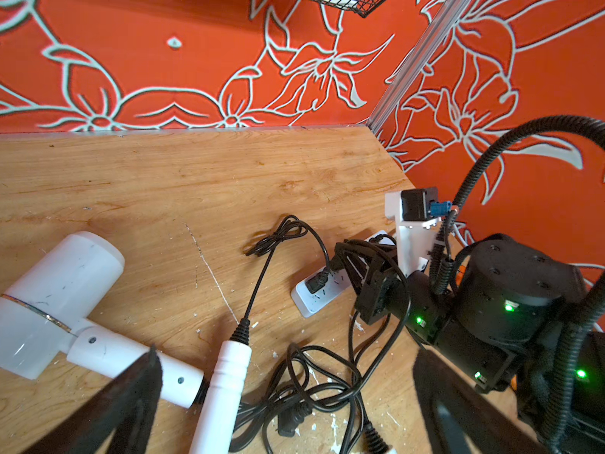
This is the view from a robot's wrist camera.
> Can you tell how far point (579, 229) is from the camera?
Approximately 52.4 cm
> Measure point (401, 109) to point (579, 229), straight line.
Approximately 46.4 cm
> Which one's nearer, point (401, 109) or point (520, 86)?
Point (520, 86)
> What distance is point (78, 238) from the camera at?
Approximately 24.4 cm
> At what distance from the camera does point (296, 364) appear?
Approximately 33.3 cm
> depth of point (542, 150)
Approximately 54.0 cm
> how far away is point (2, 302) from the camera in this shot
Approximately 19.6 cm
